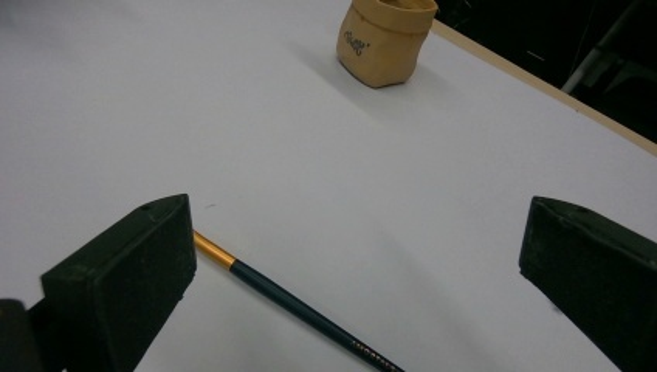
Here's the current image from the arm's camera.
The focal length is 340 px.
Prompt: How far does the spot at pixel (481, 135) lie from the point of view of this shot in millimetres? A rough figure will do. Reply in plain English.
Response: The spot at pixel (481, 135) has a depth from the camera of 305 mm.

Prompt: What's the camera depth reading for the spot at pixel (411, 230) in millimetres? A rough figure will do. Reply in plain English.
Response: From the lens, the spot at pixel (411, 230) is about 218 mm away.

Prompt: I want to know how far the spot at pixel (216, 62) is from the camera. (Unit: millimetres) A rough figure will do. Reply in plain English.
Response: In this image, the depth of the spot at pixel (216, 62) is roughly 316 mm.

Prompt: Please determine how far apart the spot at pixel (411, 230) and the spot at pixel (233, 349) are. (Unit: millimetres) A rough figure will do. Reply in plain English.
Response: The Euclidean distance from the spot at pixel (411, 230) to the spot at pixel (233, 349) measures 126 mm.

